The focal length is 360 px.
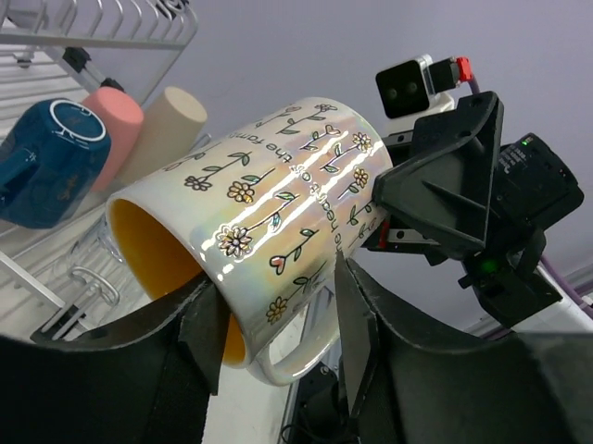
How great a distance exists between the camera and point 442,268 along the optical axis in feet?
2.33

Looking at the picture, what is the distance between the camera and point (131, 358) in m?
0.06

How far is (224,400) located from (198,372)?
395mm

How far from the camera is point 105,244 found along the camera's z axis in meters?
0.30

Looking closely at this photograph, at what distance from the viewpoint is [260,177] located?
0.14 metres

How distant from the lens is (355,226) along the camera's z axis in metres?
0.16

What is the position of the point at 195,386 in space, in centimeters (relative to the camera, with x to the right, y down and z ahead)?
(-2.9, 4.4, 9.8)

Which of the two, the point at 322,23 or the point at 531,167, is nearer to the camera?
the point at 531,167

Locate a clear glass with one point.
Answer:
(90, 277)

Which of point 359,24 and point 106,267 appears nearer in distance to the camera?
point 106,267

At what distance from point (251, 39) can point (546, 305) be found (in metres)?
0.55

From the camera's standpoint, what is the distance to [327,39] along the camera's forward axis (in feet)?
1.86

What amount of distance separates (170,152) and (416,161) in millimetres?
355

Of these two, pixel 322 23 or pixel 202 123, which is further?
pixel 322 23

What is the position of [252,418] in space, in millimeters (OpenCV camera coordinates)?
(-64, 248, 458)

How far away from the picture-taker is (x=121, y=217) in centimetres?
15.4

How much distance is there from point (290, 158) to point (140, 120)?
1.046 feet

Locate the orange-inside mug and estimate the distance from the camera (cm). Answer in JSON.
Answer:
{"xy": [278, 203], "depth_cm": 13.4}

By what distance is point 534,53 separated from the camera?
0.53 meters
